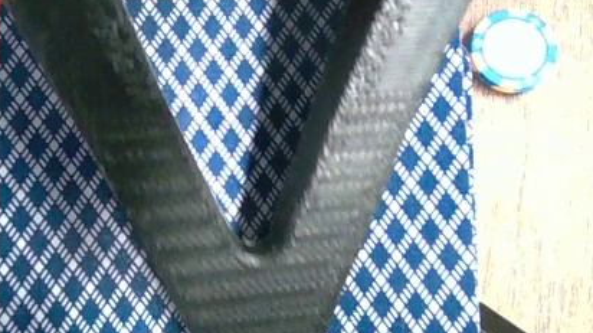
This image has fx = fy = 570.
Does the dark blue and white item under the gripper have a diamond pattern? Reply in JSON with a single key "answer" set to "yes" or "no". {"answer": "yes"}
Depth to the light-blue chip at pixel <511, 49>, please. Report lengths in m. 0.269
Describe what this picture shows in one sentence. A black V-shaped gripper is over a dark blue and white diamond-patterned item, with a light-blue and white chip beside it on a light wood-look surface.
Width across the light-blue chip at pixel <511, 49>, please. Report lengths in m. 0.038
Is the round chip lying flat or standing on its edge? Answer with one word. Flat
